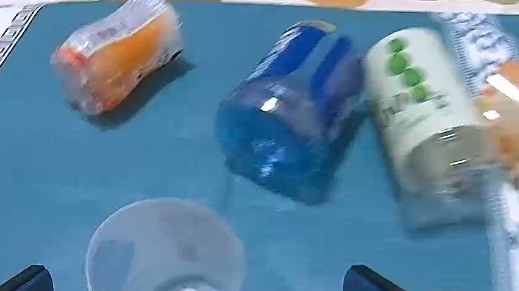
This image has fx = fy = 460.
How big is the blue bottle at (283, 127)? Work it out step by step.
Physical size: about 10.9 cm
Edges: (258, 185), (329, 23)
Size in pixels = sqrt((329 - 258)^2 + (185 - 23)^2) = 177 px
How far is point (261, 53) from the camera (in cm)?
35.0
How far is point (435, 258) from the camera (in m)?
0.23
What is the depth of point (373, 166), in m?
0.27
